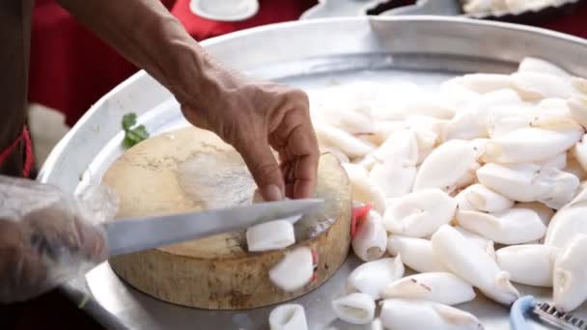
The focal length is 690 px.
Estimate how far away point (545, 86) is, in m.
1.00
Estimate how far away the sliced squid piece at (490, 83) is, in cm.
104.1
